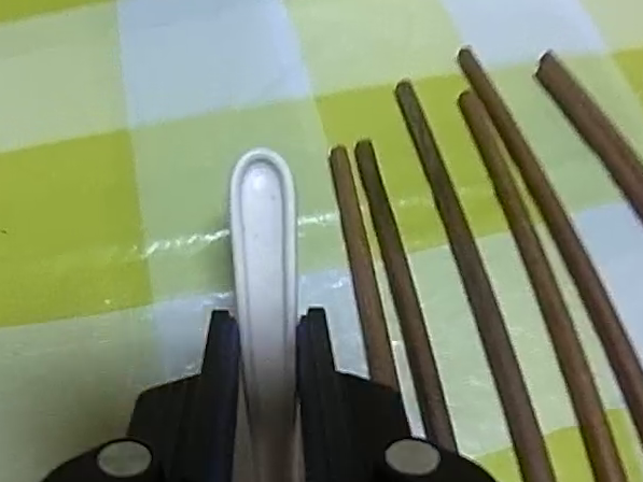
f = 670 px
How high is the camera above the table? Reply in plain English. It's 6.4 in up.
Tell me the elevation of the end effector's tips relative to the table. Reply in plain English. I'd estimate 1.3 in.
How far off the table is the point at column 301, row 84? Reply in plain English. It's 0.0 in up.
